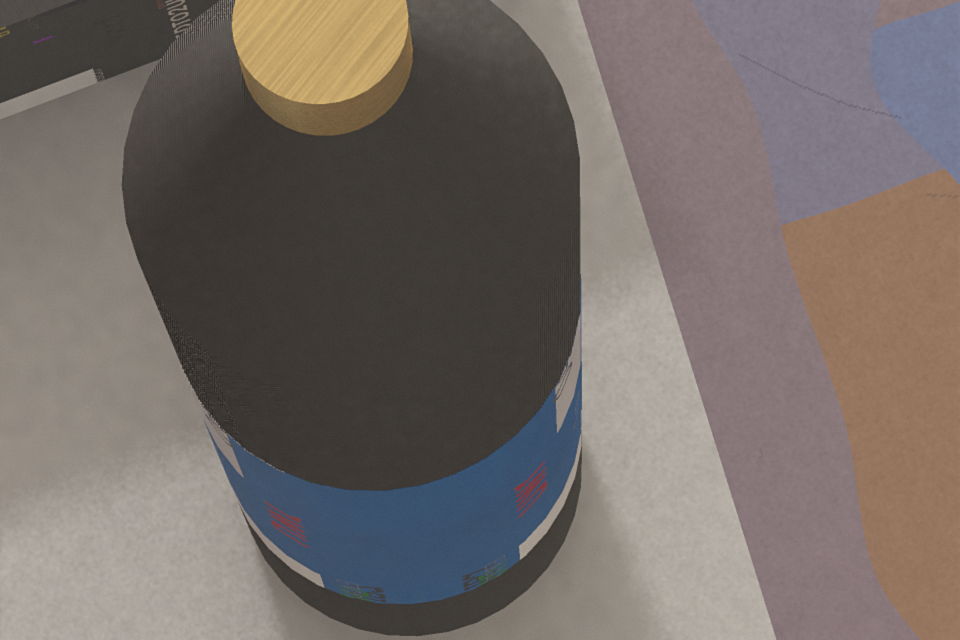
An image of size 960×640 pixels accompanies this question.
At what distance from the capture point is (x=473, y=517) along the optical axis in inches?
30.16

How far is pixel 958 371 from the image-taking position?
0.89 meters

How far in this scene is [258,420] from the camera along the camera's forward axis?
0.69 metres

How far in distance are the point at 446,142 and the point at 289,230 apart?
0.03m

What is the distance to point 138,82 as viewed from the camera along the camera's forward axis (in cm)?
91.6

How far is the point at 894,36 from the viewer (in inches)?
35.96

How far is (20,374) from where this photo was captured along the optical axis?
2.933 ft

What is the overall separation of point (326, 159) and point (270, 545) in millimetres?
240

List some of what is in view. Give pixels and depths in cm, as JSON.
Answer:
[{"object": "bottle", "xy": [373, 292], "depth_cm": 63.0}]

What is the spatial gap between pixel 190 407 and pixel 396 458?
200mm

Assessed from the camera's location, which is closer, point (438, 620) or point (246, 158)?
point (246, 158)

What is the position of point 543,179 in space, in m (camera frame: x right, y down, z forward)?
(0.012, -0.026, 0.647)

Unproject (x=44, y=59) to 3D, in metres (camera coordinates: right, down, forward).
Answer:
(-0.112, -0.067, 0.888)

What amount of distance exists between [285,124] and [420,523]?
17.8 centimetres

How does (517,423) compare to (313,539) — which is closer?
(517,423)

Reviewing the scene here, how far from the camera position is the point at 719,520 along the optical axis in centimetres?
87.7

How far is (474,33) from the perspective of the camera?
0.64 m

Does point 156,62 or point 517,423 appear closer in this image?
point 517,423
